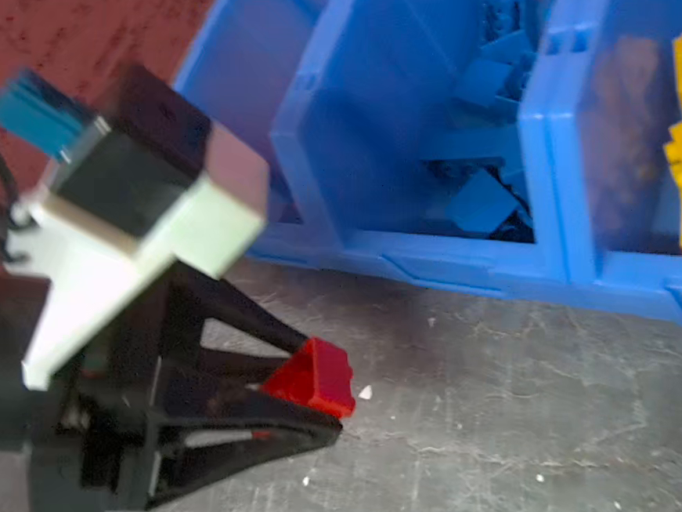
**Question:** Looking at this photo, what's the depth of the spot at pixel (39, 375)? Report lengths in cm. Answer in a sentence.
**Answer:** From where the picture was taken, the spot at pixel (39, 375) is about 18.7 centimeters away.

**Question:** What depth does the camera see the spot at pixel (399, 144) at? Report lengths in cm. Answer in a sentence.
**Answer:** In this image, the depth of the spot at pixel (399, 144) is roughly 33.7 centimeters.

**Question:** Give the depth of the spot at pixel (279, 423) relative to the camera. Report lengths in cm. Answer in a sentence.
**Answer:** The estimated depth of the spot at pixel (279, 423) from the camera is 21.3 centimeters.

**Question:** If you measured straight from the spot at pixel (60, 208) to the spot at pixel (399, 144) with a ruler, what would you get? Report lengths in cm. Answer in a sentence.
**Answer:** Measured in 3D, the distance from the spot at pixel (60, 208) to the spot at pixel (399, 144) is 21.8 centimeters.

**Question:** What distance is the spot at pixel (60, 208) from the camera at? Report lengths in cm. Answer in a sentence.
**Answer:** The z-distance from the camera to the spot at pixel (60, 208) is 15.6 centimeters.

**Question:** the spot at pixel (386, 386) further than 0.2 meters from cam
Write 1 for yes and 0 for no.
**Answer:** 1

